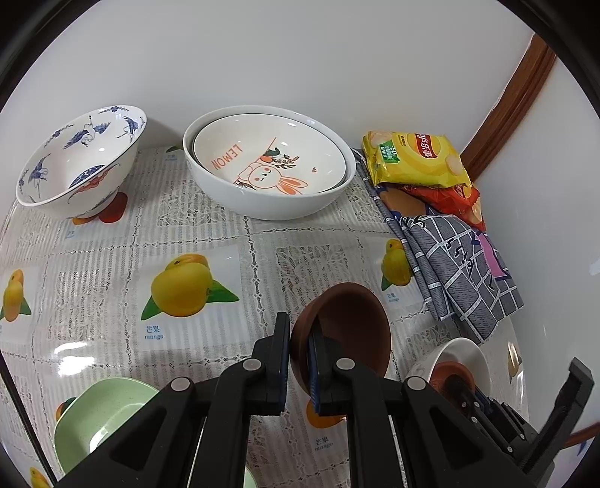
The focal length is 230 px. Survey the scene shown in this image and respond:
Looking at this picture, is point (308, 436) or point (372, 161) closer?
point (308, 436)

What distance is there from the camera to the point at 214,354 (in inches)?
6.58

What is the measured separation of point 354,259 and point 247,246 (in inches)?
4.63

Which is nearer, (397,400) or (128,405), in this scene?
(397,400)

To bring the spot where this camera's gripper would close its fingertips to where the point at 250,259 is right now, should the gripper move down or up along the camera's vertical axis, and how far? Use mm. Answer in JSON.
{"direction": "up", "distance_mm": 37}

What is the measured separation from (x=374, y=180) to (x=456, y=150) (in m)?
0.357

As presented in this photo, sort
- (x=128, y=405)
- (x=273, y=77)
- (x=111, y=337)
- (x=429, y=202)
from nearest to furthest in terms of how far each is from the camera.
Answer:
(x=128, y=405), (x=111, y=337), (x=273, y=77), (x=429, y=202)

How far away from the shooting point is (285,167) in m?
0.286

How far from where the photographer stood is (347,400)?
0.206ft

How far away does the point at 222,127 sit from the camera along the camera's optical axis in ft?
0.808

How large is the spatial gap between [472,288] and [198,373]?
0.293 meters

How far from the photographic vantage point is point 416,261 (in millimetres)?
268

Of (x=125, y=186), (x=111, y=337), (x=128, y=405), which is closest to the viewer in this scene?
(x=128, y=405)

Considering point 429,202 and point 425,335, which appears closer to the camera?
point 425,335

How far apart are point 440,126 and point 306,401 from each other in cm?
54.5

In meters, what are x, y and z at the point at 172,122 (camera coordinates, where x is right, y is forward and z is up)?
(-0.176, 0.250, 0.197)

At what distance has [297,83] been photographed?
25.7 centimetres

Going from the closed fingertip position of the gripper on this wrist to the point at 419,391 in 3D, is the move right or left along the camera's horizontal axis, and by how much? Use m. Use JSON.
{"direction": "right", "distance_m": 0.040}

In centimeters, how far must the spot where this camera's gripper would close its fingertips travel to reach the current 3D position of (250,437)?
10.9

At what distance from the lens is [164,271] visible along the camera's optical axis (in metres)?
0.183

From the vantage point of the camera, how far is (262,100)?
0.270 metres

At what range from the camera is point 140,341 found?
15.0cm

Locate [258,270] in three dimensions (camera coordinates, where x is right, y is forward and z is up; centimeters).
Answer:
(-3.5, 21.4, -0.8)

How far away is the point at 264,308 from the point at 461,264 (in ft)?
0.913

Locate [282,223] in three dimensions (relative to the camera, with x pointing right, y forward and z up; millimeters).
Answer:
(-15, 249, 41)

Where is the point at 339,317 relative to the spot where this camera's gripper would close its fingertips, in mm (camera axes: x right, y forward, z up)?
(26, 1, 2)

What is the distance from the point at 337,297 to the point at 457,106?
50.9 cm
